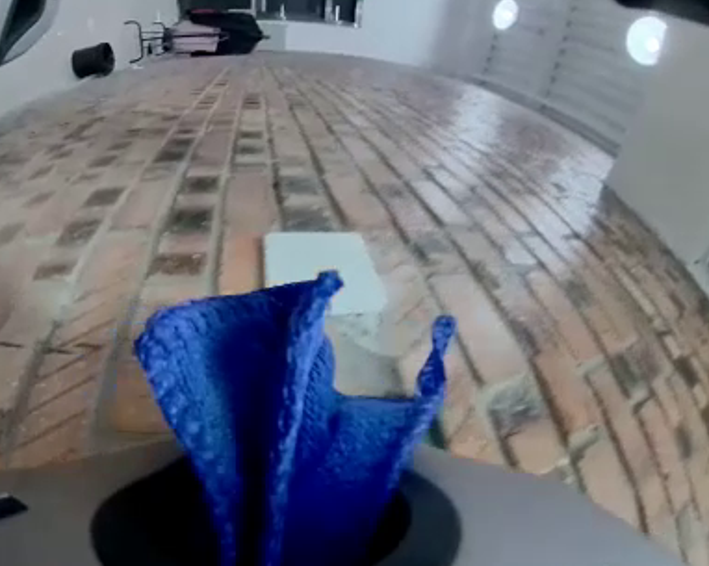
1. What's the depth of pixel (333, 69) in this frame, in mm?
It's about 1479 millimeters away.
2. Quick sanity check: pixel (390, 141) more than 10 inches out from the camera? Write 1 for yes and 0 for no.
1
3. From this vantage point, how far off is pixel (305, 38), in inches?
Depth: 138.1 inches.
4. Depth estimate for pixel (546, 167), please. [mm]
Its depth is about 693 millimeters.
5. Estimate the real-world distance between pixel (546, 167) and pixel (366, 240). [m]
Roughly 0.714 meters.
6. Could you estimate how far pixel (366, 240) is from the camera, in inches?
The depth is 11.0 inches.
